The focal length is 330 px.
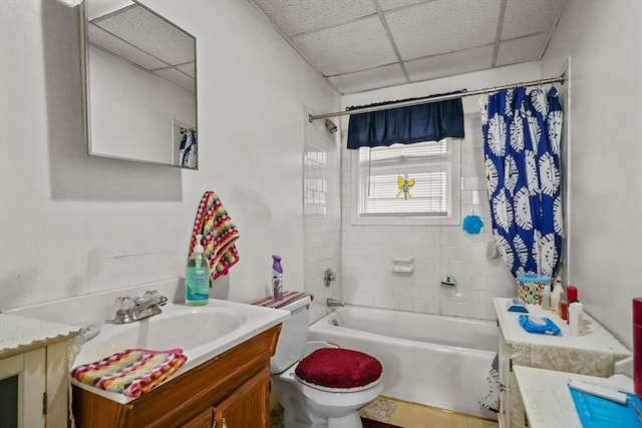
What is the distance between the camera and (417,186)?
9.63 feet

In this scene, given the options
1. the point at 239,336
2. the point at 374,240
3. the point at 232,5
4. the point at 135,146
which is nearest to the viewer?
the point at 239,336

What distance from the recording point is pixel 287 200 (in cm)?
225

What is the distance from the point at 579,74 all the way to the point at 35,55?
2.30 meters

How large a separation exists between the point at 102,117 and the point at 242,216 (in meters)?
0.84

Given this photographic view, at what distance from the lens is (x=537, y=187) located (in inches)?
83.1

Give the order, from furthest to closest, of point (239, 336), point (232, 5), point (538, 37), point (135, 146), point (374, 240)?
point (374, 240)
point (538, 37)
point (232, 5)
point (135, 146)
point (239, 336)

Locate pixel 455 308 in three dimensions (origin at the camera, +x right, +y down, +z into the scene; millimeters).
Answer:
(1132, 791, 2785)

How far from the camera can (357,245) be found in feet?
10.3

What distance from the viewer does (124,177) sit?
1221mm

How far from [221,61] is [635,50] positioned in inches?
66.2

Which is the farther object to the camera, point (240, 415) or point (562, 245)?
point (562, 245)

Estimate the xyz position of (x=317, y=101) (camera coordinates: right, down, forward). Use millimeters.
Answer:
(-29, -930, 2748)

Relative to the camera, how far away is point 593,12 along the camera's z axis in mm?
1488

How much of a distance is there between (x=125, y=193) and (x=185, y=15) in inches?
33.6

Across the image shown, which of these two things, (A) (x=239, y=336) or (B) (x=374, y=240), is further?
(B) (x=374, y=240)

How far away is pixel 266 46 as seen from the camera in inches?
80.8

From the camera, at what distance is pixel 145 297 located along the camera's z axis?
1.17m

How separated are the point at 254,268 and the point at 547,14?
2.30m

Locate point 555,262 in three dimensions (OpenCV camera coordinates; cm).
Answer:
(146, 30, 208)

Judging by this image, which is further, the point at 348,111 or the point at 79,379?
the point at 348,111

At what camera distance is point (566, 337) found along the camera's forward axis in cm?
131

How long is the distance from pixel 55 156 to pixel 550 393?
5.34ft
